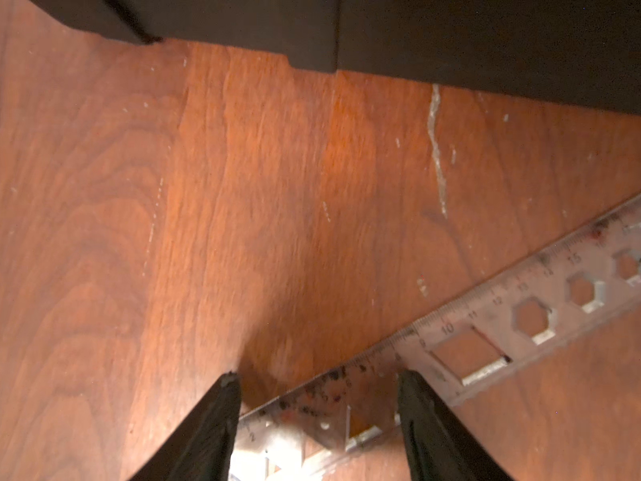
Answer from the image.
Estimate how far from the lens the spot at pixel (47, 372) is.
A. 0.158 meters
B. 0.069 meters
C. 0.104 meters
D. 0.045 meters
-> C
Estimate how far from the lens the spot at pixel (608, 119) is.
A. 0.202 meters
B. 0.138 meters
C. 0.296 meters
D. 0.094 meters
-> D
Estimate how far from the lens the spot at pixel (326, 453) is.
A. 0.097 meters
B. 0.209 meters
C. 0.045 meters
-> A
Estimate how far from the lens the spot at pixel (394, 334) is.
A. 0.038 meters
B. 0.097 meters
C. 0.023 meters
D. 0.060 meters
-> B
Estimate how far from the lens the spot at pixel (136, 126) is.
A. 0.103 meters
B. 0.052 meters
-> A
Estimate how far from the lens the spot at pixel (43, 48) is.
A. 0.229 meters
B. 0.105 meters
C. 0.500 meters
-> B
